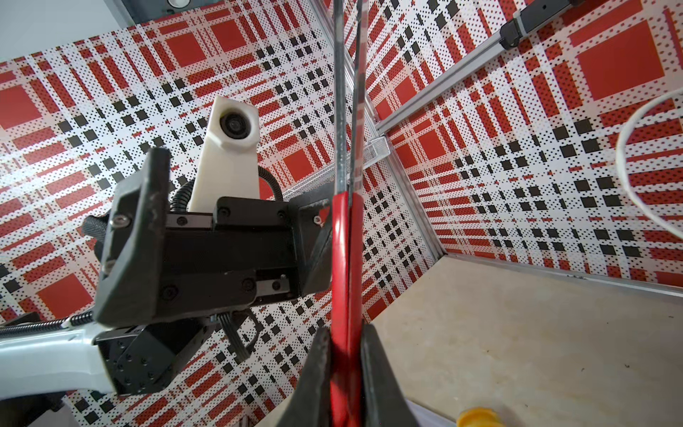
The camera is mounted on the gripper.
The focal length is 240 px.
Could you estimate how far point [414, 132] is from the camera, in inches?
26.8in
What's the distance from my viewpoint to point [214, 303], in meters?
0.133m
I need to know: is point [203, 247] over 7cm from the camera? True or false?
true
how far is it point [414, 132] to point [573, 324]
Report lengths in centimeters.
51.2cm
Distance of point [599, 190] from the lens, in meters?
0.415m
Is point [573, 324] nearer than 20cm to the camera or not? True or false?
false
